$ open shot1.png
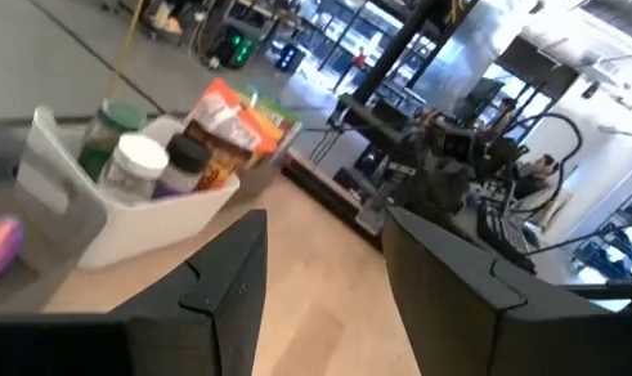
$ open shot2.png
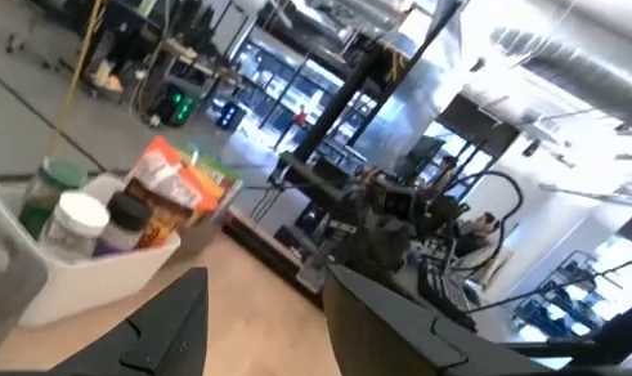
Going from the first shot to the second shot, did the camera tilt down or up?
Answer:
Up.
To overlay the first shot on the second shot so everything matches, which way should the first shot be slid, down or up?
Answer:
Down.
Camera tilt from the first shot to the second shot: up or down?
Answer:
Up.
